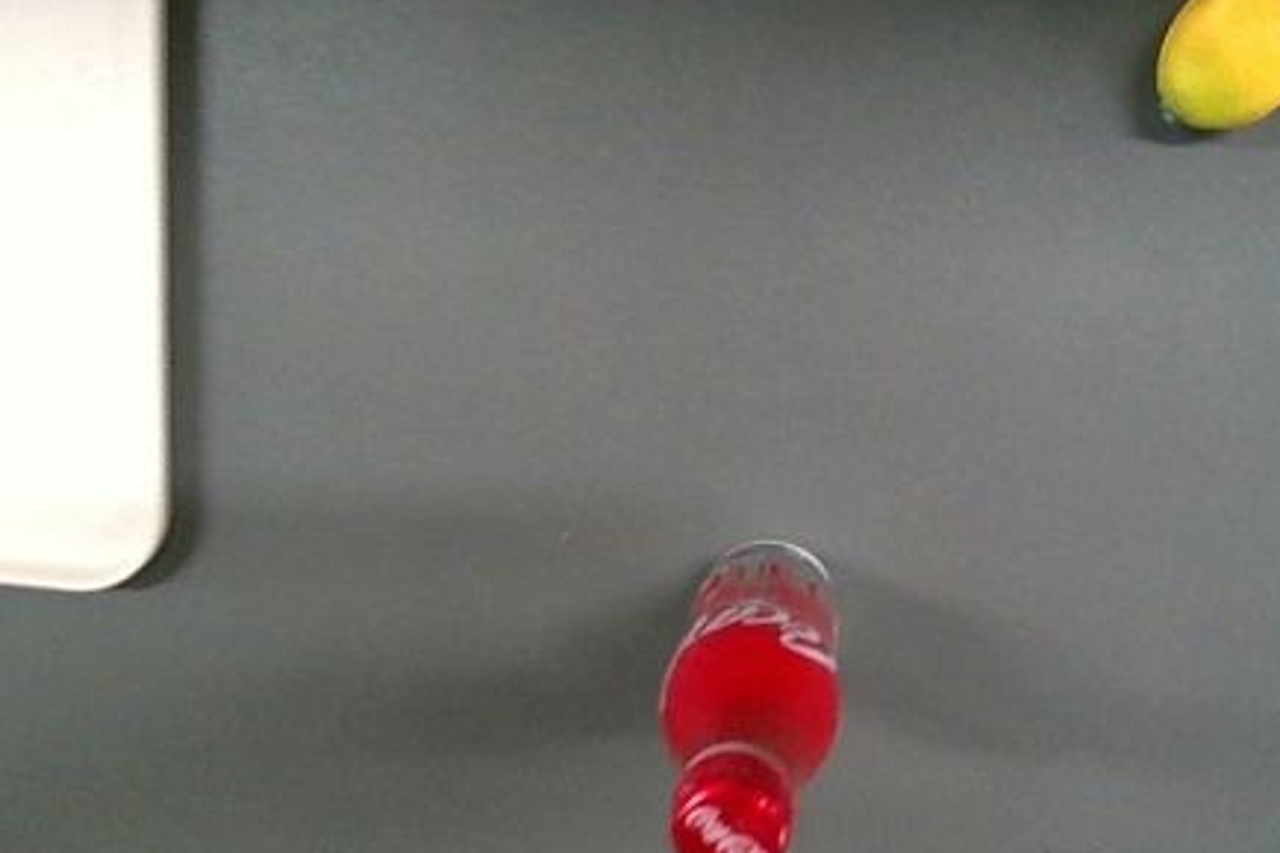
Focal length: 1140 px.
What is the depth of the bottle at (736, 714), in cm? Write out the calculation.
Actual span ≈ 4.7 cm
Endpoints: (663, 714), (837, 714)
Apparent span = 837 - 663 = 174 px
Distance from the camera = focal length × actual span / apparent span = 1140 × 4.7 / 174 = 30.8 cm
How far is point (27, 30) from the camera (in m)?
0.403
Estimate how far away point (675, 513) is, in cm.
42.8
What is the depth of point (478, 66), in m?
0.402
